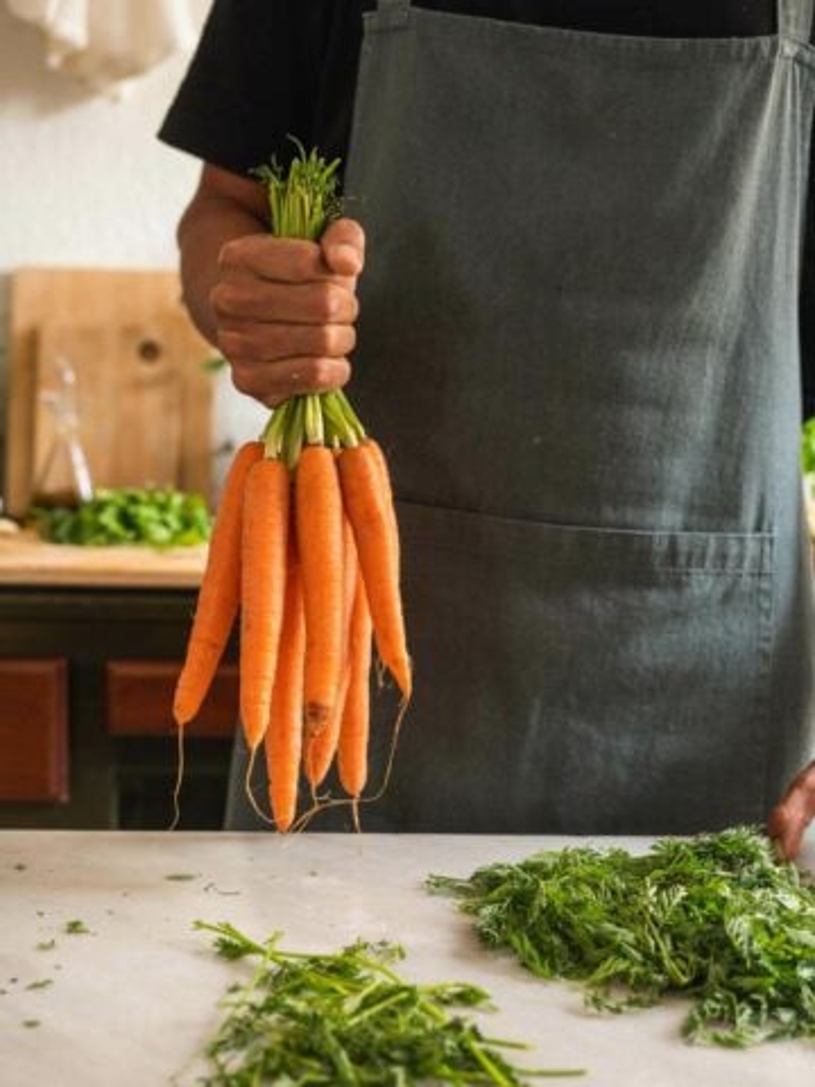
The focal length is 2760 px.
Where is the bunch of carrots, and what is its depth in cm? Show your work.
Pixel: (304, 569)
Endpoints: (290, 827), (311, 155)
Span in the image = √((311 - 290)² + (827 - 155)²) = 672 px
Physical span ≈ 38.3 cm
Depth = focal length · physical span / span in the image = 2760 · 38.3 / 672 = 157.3 cm
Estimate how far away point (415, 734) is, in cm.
173.8
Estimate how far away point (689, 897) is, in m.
1.47
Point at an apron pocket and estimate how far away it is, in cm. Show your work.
Pixel: (582, 675)
Endpoints: (419, 675), (768, 680)
Span in the image = √((768 - 419)² + (680 - 675)²) = 349 px
Physical span ≈ 21.9 cm
Depth = focal length · physical span / span in the image = 2760 · 21.9 / 349 = 173.2 cm
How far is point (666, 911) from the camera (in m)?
1.46
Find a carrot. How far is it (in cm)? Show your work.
Pixel: (261, 592)
Endpoints: (252, 750), (270, 460)
Span in the image = √((270 - 252)² + (750 - 460)²) = 291 px
Physical span ≈ 16.4 cm
Depth = focal length · physical span / span in the image = 2760 · 16.4 / 291 = 155.5 cm
